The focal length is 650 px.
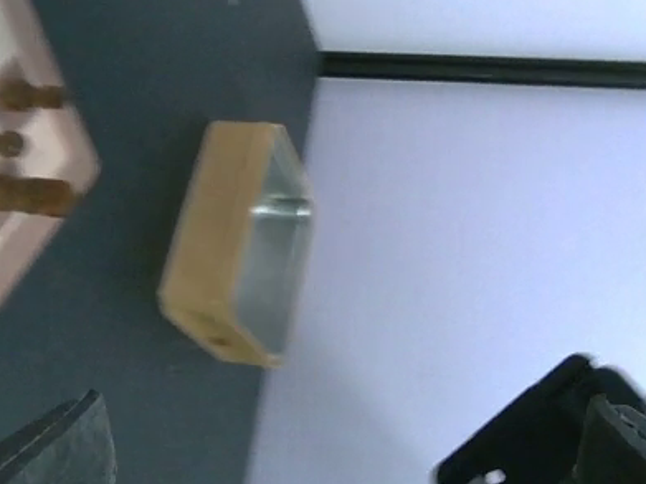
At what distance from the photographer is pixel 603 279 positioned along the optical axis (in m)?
0.802

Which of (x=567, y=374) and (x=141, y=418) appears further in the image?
(x=141, y=418)

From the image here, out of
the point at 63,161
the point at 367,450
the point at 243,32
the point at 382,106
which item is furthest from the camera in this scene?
the point at 382,106

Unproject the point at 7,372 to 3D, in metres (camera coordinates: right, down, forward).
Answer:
(-0.167, 0.069, 0.351)

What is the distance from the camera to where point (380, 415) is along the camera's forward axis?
0.800 metres

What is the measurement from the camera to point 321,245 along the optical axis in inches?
34.84

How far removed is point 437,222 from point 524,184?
12.9cm

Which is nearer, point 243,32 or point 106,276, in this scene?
point 106,276

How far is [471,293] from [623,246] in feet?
0.660

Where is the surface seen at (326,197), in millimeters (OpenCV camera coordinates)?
(5, -63, 908)

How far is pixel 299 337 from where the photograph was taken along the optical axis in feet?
2.781

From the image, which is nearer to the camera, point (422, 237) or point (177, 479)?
point (177, 479)

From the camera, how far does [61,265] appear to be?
0.387 metres

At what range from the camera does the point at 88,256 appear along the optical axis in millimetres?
413

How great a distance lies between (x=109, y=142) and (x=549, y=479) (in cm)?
33.7

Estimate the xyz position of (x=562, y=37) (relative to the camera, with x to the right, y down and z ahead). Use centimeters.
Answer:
(32.0, -27.4, 84.1)

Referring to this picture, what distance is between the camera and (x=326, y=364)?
0.831 metres

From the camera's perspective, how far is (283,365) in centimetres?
83.9

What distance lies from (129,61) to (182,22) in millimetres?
87

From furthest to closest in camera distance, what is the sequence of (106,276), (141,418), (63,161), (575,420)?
(141,418)
(106,276)
(63,161)
(575,420)

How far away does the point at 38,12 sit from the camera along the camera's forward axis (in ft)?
1.124

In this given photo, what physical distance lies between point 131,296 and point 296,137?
0.422 meters

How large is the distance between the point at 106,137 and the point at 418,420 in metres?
0.534
